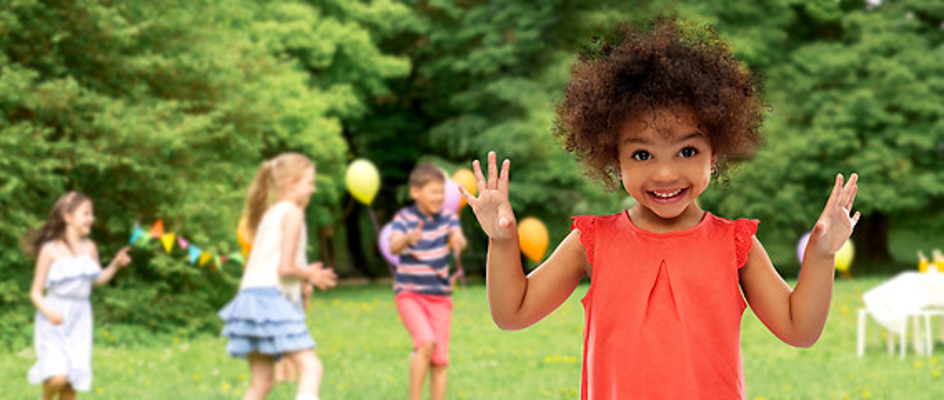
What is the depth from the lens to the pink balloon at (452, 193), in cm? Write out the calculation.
Edge pixels: (453, 180), (450, 211)
True span across the line of sight ≈ 33.6 cm
Apparent span = √((453 - 450)² + (211 - 180)²) = 31 px
Focal length ≈ 1050 px
Distance = focal length × true span / apparent span = 1050 × 33.6 / 31 = 1138.1 cm
